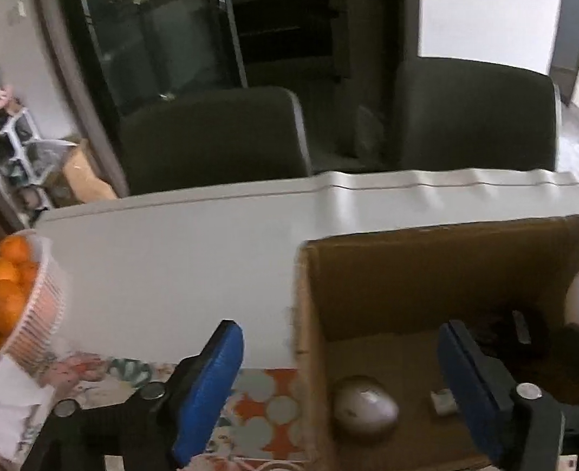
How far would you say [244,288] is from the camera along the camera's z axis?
1.300ft

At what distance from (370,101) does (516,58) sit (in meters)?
0.715

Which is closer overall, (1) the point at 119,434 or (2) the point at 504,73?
(1) the point at 119,434

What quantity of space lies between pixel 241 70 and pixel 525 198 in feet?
4.095

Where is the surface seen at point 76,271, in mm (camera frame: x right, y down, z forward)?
(-359, 57, 472)

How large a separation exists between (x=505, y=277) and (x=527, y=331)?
0.223 ft

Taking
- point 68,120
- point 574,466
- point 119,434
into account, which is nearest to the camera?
point 119,434

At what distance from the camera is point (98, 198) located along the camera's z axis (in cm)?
160.1

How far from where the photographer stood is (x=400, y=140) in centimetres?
63.9

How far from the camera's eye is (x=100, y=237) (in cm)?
51.6

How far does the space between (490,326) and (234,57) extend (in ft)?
4.437

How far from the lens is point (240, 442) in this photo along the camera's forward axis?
272 mm

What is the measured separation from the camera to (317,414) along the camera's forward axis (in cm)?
16.5

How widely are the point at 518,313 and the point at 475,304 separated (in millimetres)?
50

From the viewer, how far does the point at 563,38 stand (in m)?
2.047

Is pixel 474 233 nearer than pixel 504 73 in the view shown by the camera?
Yes

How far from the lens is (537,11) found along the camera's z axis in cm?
81.4

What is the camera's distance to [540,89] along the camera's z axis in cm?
50.6

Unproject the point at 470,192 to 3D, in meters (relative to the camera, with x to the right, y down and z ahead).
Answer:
(0.268, -0.066, 0.441)

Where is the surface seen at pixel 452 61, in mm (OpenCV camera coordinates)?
(318, -359, 552)

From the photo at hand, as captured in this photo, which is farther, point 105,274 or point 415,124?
point 415,124

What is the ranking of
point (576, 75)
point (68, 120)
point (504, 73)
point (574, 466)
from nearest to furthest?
point (574, 466) → point (504, 73) → point (68, 120) → point (576, 75)

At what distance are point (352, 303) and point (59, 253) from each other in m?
0.542
